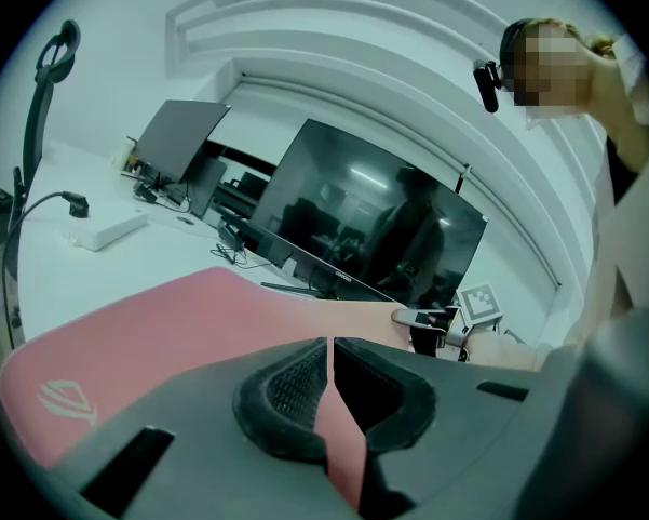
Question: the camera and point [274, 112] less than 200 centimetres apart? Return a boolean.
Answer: true

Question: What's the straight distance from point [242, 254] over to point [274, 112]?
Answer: 98.4 centimetres

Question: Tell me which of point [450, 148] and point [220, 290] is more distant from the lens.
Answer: point [450, 148]

